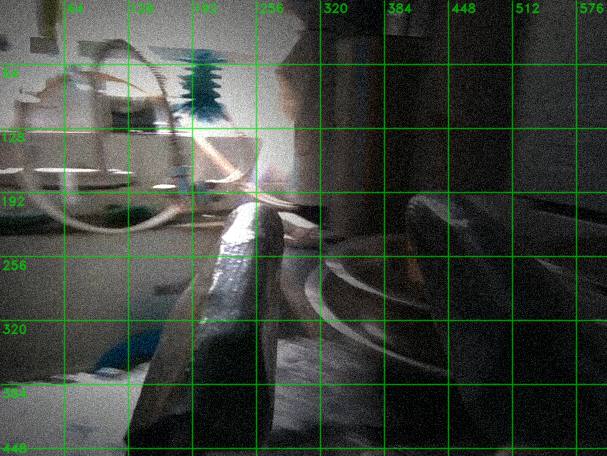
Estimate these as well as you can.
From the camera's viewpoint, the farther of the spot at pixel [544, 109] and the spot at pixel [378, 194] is the spot at pixel [544, 109].
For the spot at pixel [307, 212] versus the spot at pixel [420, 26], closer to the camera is the spot at pixel [420, 26].
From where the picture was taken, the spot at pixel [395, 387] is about 172 mm away.
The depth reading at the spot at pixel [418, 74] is 418 mm.
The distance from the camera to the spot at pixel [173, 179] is 422 mm.
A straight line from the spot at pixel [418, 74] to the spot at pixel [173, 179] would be 291 mm long.
